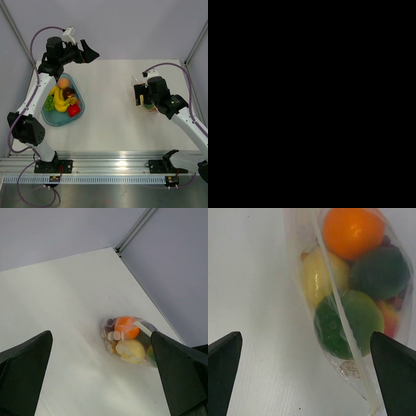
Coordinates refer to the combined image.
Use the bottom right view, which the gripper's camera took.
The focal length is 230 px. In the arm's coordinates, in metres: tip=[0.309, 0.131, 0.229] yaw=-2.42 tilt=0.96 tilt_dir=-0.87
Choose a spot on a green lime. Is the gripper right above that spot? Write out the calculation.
Green lime: pixel (349, 320)
Where the gripper would land: (303, 333)
Gap right in the picture ≈ 0.042 m
Gap up in the picture ≈ 0.013 m
Picture right, in the arm's axes = (cos(yaw), sin(yaw)) = (cos(-2.42), sin(-2.42)) = (-0.751, -0.661)
Picture up, in the arm's axes = (-sin(yaw), cos(yaw)) = (0.661, -0.751)
Move = gap right × picture right + gap up × picture up = 0.042 × (-0.751, -0.661) + 0.013 × (0.661, -0.751) = (-0.023, -0.038) m
Goal = tip + move = (0.309, 0.131) + (-0.023, -0.038) = (0.286, 0.093) m
Length of the move = √((-0.023)² + (-0.038)²) = 0.044 m
Lined up (within 0.02 m)? 0.044 ≥ 0.02, so no
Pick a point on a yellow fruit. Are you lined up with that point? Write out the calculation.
Yellow fruit: pixel (314, 273)
Where the gripper would land: (303, 333)
Gap right in the picture ≈ 0.013 m
Gap up in the picture ≈ 0.071 m
Picture right, in the arm's axes = (cos(yaw), sin(yaw)) = (cos(-2.42), sin(-2.42)) = (-0.751, -0.661)
Picture up, in the arm's axes = (-sin(yaw), cos(yaw)) = (0.661, -0.751)
Move = gap right × picture right + gap up × picture up = 0.013 × (-0.751, -0.661) + 0.071 × (0.661, -0.751) = (0.037, -0.062) m
Goal = tip + move = (0.309, 0.131) + (0.037, -0.062) = (0.346, 0.069) m
Length of the move = √(0.037² + (-0.062)²) = 0.072 m
Lined up (within 0.02 m)? 0.072 ≥ 0.02, so no
